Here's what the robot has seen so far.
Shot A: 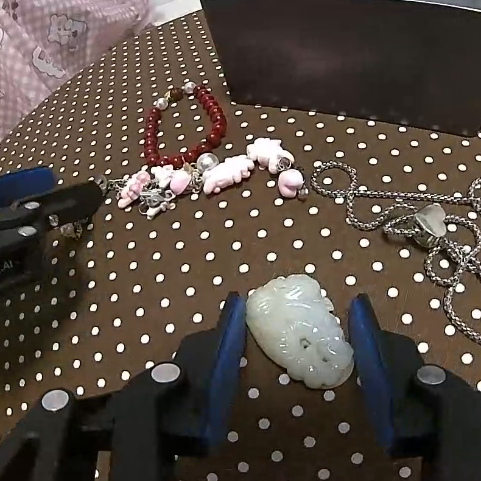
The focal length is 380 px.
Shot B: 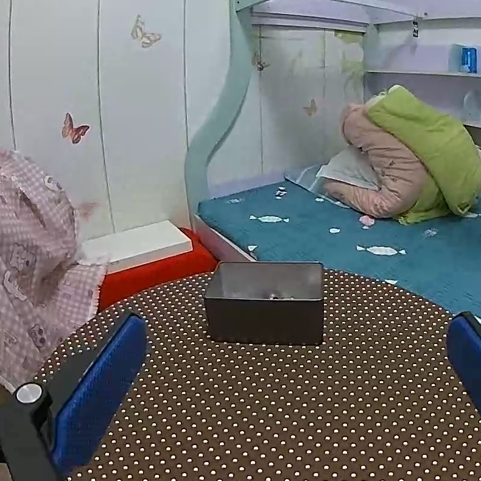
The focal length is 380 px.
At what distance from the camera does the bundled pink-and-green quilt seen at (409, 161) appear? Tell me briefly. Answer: Close to 145.6 cm.
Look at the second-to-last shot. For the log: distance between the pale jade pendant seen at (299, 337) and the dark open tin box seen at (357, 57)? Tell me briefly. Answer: Roughly 12.3 cm in a straight line.
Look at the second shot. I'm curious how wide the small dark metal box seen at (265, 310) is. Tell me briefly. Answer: The small dark metal box seen at (265, 310): about 14.1 cm.
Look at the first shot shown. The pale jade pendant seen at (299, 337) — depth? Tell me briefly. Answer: Depth: 11.6 cm.
